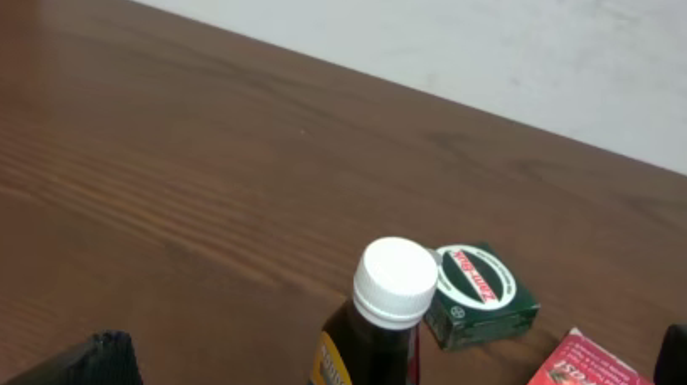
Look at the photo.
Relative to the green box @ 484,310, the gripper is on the left.
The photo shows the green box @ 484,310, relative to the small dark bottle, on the right.
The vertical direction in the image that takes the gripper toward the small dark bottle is down.
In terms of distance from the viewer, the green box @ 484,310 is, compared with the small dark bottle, farther.
